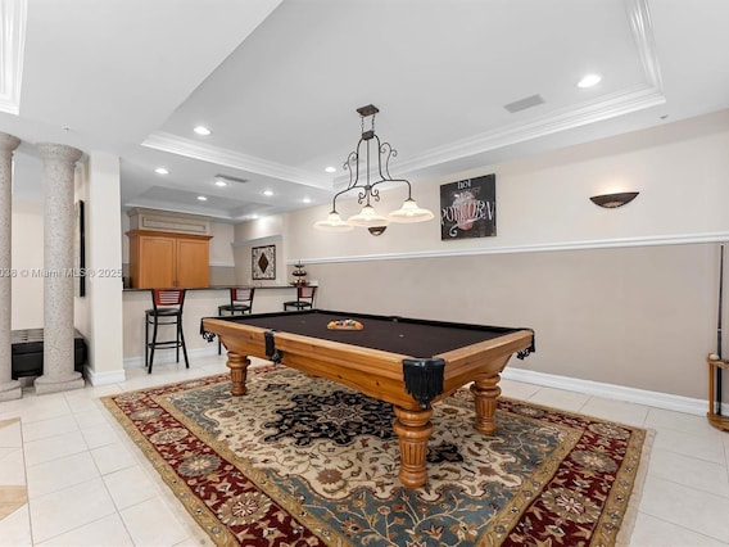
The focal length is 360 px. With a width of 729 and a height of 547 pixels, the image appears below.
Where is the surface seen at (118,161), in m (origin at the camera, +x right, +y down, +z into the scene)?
(-2.86, -1.31, 4.18)

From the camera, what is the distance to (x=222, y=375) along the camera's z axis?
430cm

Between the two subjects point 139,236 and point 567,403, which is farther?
point 139,236

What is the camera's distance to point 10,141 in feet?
11.6

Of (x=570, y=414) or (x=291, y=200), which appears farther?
(x=291, y=200)

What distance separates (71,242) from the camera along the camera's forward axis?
3928 millimetres

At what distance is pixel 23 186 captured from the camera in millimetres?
5554

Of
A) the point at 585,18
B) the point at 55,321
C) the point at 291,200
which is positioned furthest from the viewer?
the point at 291,200

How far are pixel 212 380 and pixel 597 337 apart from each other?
4181mm

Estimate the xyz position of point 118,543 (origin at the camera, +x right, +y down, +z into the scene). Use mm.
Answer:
(-1090, 1199, 1595)

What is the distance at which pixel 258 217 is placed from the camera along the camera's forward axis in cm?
822

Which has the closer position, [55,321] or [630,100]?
[630,100]

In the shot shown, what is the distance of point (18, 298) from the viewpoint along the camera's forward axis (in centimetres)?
638

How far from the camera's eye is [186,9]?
1.87m

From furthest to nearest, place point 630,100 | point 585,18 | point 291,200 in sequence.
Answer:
point 291,200, point 630,100, point 585,18

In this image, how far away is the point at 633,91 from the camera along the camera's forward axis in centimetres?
299

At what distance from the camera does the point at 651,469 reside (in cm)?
218

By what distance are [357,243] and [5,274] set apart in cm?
426

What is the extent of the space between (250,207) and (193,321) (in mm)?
3250

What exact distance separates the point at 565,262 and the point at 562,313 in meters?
0.56

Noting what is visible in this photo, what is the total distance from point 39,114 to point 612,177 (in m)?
5.31

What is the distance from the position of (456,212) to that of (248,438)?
3581 mm

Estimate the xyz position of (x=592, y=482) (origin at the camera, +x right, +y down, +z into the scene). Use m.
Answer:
(1.30, 1.19, 2.02)
